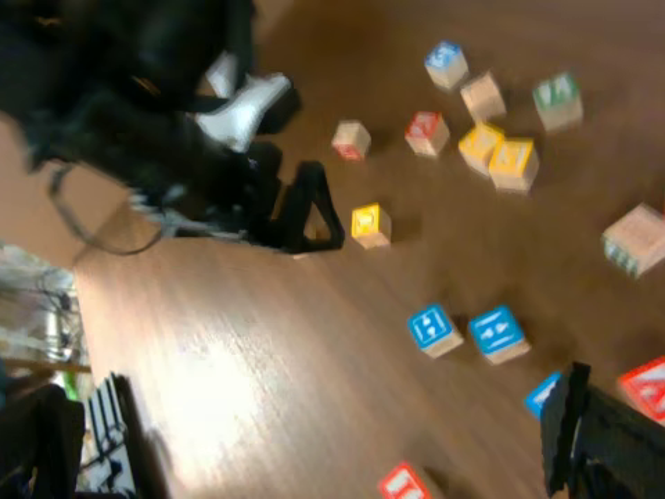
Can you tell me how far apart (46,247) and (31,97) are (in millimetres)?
779

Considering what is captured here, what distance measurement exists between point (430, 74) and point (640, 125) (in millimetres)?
222

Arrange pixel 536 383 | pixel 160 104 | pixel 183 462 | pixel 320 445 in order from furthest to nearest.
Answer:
pixel 183 462
pixel 320 445
pixel 536 383
pixel 160 104

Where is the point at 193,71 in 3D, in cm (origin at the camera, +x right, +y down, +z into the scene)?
(-6.9, -8.8, 21.5)

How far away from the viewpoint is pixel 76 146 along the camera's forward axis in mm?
201

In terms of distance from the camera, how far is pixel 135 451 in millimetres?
536

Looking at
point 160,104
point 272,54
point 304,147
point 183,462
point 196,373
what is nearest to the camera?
point 160,104

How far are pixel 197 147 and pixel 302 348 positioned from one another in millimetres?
277

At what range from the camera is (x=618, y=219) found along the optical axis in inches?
14.72

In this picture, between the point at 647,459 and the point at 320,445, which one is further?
the point at 320,445

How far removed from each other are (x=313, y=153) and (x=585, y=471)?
55.1cm

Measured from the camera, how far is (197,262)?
0.64 metres

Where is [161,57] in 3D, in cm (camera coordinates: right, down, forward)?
(-8.1, -9.1, 20.5)

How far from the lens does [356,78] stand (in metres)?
0.63

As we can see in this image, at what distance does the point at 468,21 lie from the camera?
22.02 inches

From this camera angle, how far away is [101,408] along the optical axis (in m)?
0.59

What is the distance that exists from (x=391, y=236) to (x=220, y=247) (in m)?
0.26

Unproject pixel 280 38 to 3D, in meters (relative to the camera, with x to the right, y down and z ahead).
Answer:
(-0.094, -0.376, 0.791)

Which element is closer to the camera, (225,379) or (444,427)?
(444,427)

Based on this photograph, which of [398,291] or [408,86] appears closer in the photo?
[398,291]

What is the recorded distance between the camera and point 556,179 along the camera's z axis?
1.362 feet

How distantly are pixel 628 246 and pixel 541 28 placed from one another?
286 mm

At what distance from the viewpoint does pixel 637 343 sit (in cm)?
33.2
